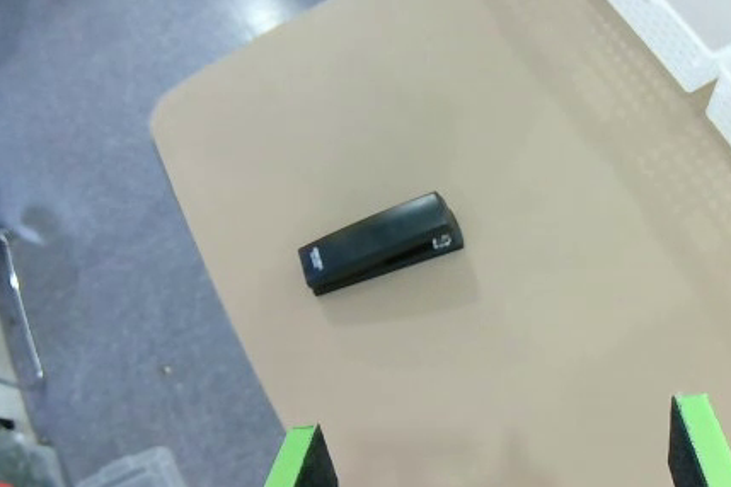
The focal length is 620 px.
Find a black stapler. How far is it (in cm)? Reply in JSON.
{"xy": [413, 232], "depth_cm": 42.7}
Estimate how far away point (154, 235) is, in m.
1.483
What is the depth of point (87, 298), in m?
1.438
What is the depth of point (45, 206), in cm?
152.9
